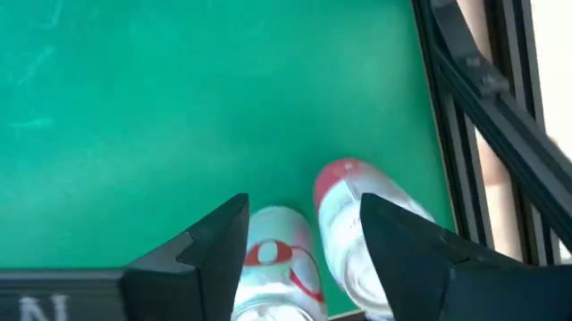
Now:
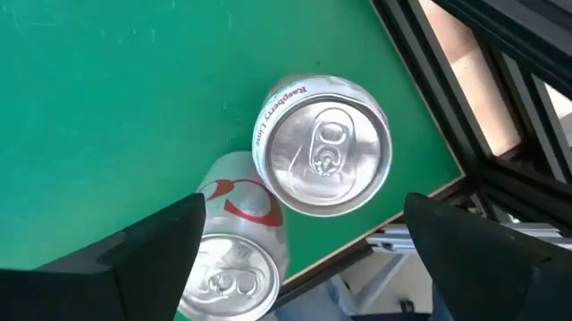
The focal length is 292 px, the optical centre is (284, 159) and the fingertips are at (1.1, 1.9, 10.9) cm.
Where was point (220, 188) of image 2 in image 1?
[280, 252]
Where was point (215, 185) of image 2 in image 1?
[275, 246]
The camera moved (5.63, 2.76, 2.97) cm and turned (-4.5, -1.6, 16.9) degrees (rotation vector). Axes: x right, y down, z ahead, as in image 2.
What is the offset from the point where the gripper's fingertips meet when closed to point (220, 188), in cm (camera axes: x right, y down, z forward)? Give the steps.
In image 1: (280, 252)
Lens distortion: small
Without the rotation = (280, 252) rotated by (4.5, 1.6, -16.9) degrees = (311, 224)
Parallax in x = 311 - 220 = 91 px
Pixels from centre = 311 - 284 = 27 px
Depth = (focal length * move right - pixels from centre * move ahead) / parallax = (292 * 5.63 - 27 * 2.97) / 91 = (1643.96 - 80.19) / 91 = 1563.77 / 91 = 17.2 cm
Right of the camera = (x - centre x) * depth / focal length = (220 - 284) * 17.2 / 292 = -3.8 cm
Down from the camera = (y - centre y) * depth / focal length = (188 - 159) * 17.2 / 292 = 1.7 cm
Offset = (right, down, depth) - fingertips = (-3.8, 1.7, 17.2) - (1.1, 1.9, 10.9) = (-4.9, -0.2, 6.3) cm
If I closed now, would that point be between the fingertips? no
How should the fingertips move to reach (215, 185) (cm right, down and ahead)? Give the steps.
In image 1: (275, 246)
Lens distortion: small
Without the rotation = (275, 246) rotated by (4.5, 1.6, -16.9) degrees = (305, 220)
Parallax in x = 305 - 215 = 90 px
Pixels from centre = 305 - 284 = 21 px
Depth = (focal length * move right - pixels from centre * move ahead) / parallax = (292 * 5.63 - 21 * 2.97) / 90 = (1643.96 - 62.37) / 90 = 1581.59 / 90 = 17.6 cm
Right of the camera = (x - centre x) * depth / focal length = (215 - 284) * 17.6 / 292 = -4.2 cm
Down from the camera = (y - centre y) * depth / focal length = (185 - 159) * 17.6 / 292 = 1.6 cm
Offset = (right, down, depth) - fingertips = (-4.2, 1.6, 17.6) - (1.1, 1.9, 10.9) = (-5.3, -0.3, 6.7) cm
If I closed now, would that point be between the fingertips? no
